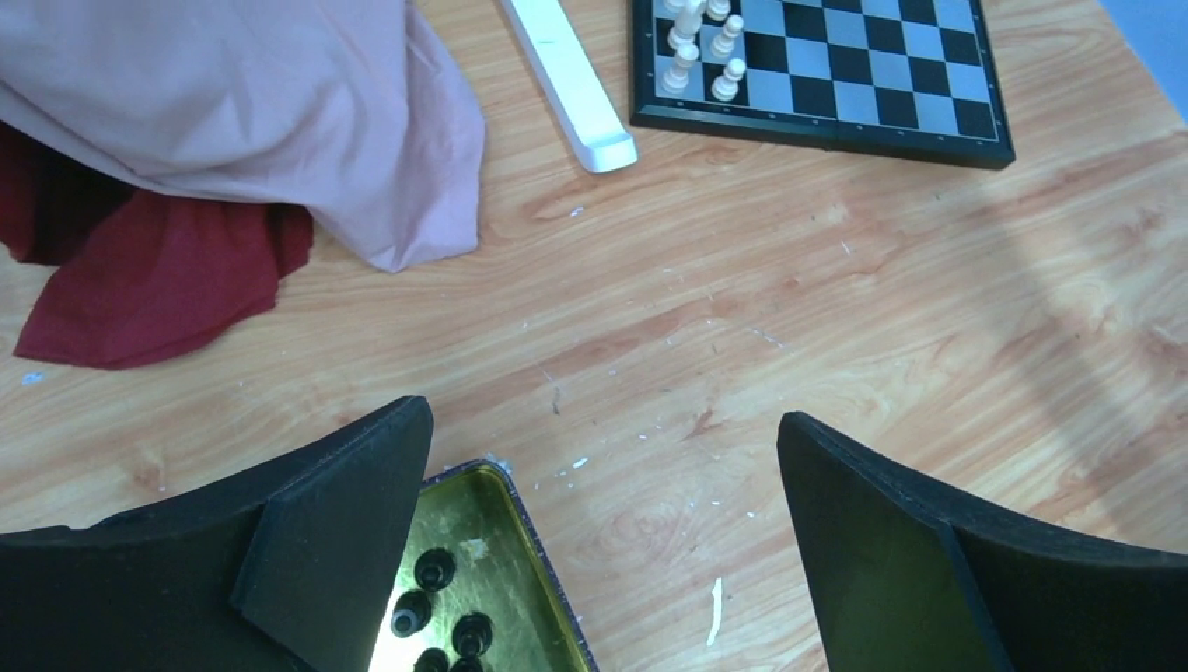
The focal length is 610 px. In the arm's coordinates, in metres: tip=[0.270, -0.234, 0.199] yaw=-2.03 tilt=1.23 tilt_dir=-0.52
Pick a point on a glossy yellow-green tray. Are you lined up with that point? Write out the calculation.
Glossy yellow-green tray: pixel (472, 531)
Going straight down, the gripper lands at: (543, 493)
Error right in the picture ≈ -0.035 m
Error up in the picture ≈ -0.021 m
Picture right, in the arm's axes = (cos(yaw), sin(yaw)) = (cos(-2.03), sin(-2.03)) = (-0.443, -0.896)
Picture up, in the arm's axes = (-sin(yaw), cos(yaw)) = (0.896, -0.443)
Move = error right × picture right + error up × picture up = -0.035 × (-0.443, -0.896) + (-0.021) × (0.896, -0.443) = (-0.003, 0.041) m
Goal = tip + move = (0.270, -0.234) + (-0.003, 0.041) = (0.267, -0.193) m
Distance to move = √((-0.003)² + 0.041²) = 0.041 m
Lined up (within 0.02 m)? 0.041 ≥ 0.02, so no
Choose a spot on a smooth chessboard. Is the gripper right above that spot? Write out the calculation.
Smooth chessboard: pixel (872, 77)
Going straight down, the gripper lands at: (543, 493)
Error right in the picture ≈ 0.216 m
Error up in the picture ≈ 0.293 m
Picture right, in the arm's axes = (cos(yaw), sin(yaw)) = (cos(-2.03), sin(-2.03)) = (-0.443, -0.896)
Picture up, in the arm's axes = (-sin(yaw), cos(yaw)) = (0.896, -0.443)
Move = error right × picture right + error up × picture up = 0.216 × (-0.443, -0.896) + 0.293 × (0.896, -0.443) = (0.167, -0.323) m
Goal = tip + move = (0.270, -0.234) + (0.167, -0.323) = (0.437, -0.557) m
Distance to move = √(0.167² + (-0.323)²) = 0.364 m
Lined up (within 0.02 m)? 0.364 ≥ 0.02, so no
